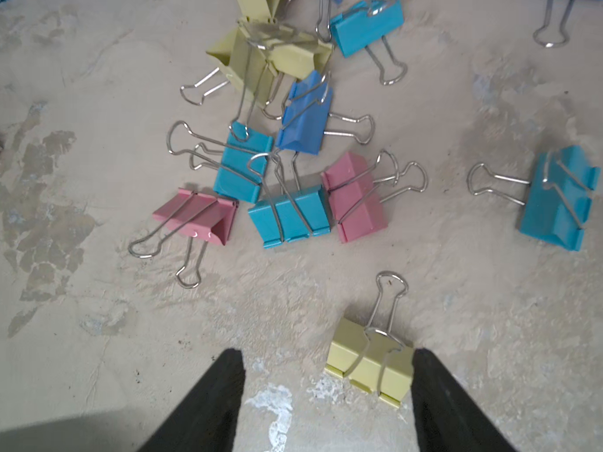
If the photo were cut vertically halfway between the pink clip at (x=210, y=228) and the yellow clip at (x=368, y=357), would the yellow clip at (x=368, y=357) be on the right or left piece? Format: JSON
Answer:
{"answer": "right"}
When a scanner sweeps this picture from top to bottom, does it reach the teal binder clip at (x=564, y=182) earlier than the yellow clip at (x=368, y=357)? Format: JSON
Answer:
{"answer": "yes"}
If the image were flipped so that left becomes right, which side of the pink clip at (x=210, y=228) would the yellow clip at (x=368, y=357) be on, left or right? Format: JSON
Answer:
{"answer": "left"}
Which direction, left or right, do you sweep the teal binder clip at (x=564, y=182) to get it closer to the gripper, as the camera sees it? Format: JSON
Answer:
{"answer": "left"}
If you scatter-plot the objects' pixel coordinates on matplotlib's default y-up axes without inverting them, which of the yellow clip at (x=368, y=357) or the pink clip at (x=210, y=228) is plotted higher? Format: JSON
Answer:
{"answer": "the yellow clip"}
